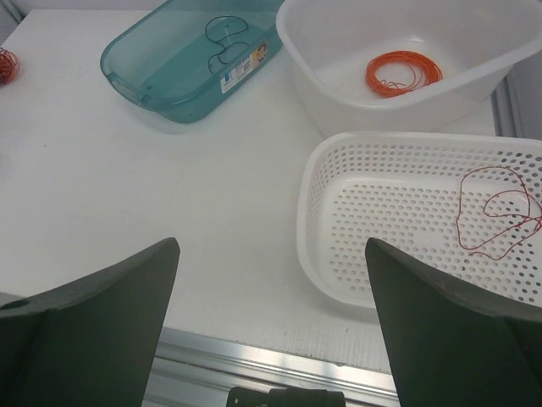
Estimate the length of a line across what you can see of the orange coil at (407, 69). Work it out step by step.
True size ≈ 13.5 cm
Opposite edges: (367, 83), (433, 61)
Apparent size = √((433 - 367)² + (83 - 61)²) = 70 px
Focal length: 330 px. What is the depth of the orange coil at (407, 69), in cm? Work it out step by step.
Distance from the camera = focal length · true size / apparent size = 330 · 13.5 / 70 = 63.6 cm
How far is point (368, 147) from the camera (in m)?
0.47
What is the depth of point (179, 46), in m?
0.72
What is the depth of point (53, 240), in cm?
53.0
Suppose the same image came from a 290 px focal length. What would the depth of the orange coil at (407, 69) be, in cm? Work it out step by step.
Distance from the camera = focal length · true size / apparent size = 290 · 13.5 / 70 = 55.9 cm
